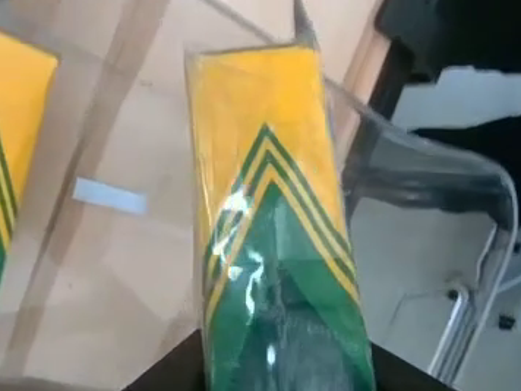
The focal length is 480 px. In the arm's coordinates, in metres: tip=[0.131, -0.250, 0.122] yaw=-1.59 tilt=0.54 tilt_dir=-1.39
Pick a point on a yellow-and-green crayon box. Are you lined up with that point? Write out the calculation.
Yellow-and-green crayon box: at (274, 319)
Going straight down, the gripper lands at: (110, 246)
Error right in the picture ≈ -0.019 m (measured in the arm's xy plane; from this camera angle, the point appears right of the landing spot)
Error up in the picture ≈ 0.019 m (measured in the arm's xy plane; from this camera angle, the point appears below the landing spot)
Picture right, in the arm's axes = (cos(yaw), sin(yaw)) = (cos(-1.59), sin(-1.59)) = (-0.019, -1.000)
Picture up, in the arm's axes = (-sin(yaw), cos(yaw)) = (1.000, -0.019)
Move = error right × picture right + error up × picture up = -0.019 × (-0.019, -1.000) + 0.019 × (1.000, -0.019) = (0.019, 0.019) m
Goal = tip + move = (0.131, -0.250) + (0.019, 0.019) = (0.150, -0.231) m
Length of the move = √(0.019² + 0.019²) = 0.027 m
Lined up (within 0.02 m)? 0.027 ≥ 0.02, so no
